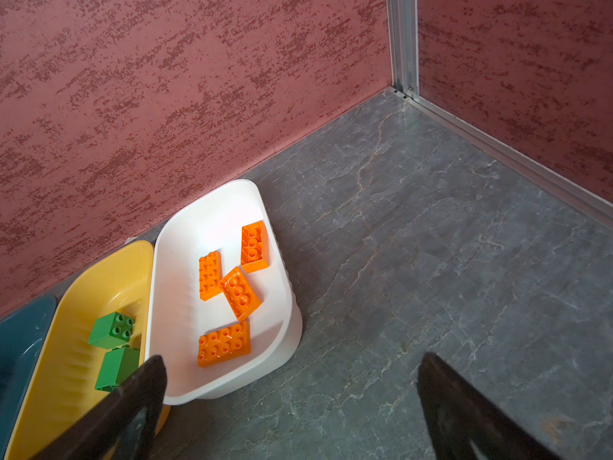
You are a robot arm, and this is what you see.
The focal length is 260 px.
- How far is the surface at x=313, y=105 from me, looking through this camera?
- 487 mm
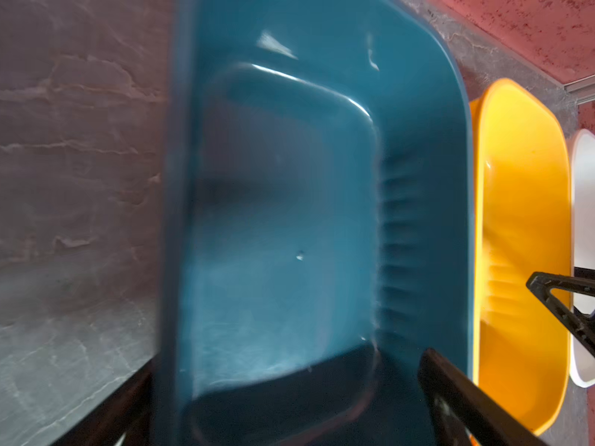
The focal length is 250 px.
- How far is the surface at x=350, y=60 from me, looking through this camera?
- 158 mm
